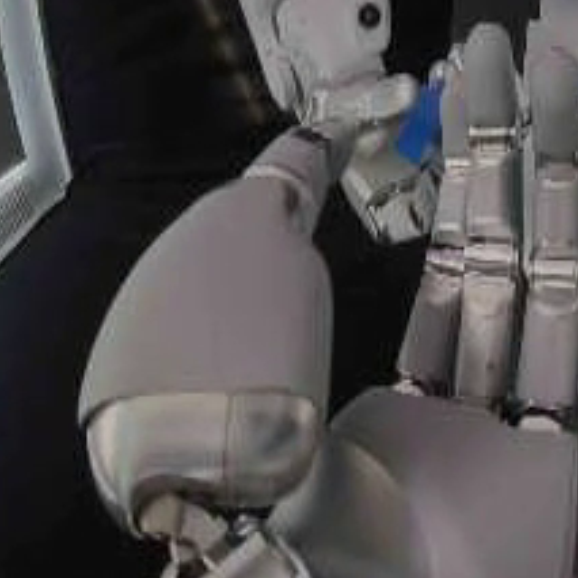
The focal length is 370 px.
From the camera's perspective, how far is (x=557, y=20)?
0.20 m

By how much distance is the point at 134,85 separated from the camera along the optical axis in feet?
4.79

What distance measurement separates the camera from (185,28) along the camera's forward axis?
1215 mm

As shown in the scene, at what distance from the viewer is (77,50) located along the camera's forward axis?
1.45 metres

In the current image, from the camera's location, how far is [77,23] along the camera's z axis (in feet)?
4.44

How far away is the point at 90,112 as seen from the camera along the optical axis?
65.54 inches

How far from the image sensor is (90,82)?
5.057ft
